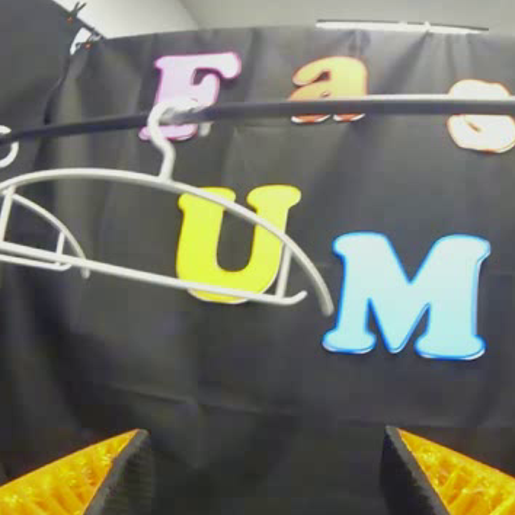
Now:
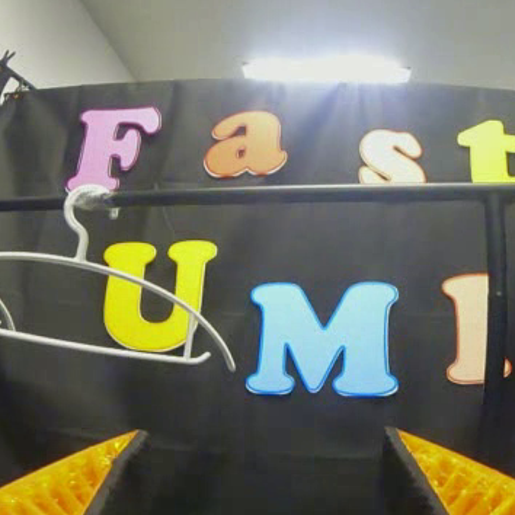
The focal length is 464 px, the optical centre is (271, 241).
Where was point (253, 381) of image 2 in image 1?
[332, 338]
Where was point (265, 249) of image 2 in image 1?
[351, 197]
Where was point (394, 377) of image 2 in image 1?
[481, 339]
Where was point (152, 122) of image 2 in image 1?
[230, 68]
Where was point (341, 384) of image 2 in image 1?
[424, 345]
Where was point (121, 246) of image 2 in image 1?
[198, 193]
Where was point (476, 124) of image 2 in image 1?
out of view
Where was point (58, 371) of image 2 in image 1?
[125, 324]
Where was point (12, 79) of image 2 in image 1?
[83, 29]
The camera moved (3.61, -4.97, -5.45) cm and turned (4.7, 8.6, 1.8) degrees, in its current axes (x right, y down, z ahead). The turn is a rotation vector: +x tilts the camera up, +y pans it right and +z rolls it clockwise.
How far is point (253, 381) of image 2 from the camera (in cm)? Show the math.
Match in image 1: (332, 338)
Lens distortion: too large to triangulate
Depth by eye ≈ 100.5 cm
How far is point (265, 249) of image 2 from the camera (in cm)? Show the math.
Match in image 1: (351, 197)
Lens distortion: too large to triangulate
Depth by eye ≈ 112.1 cm
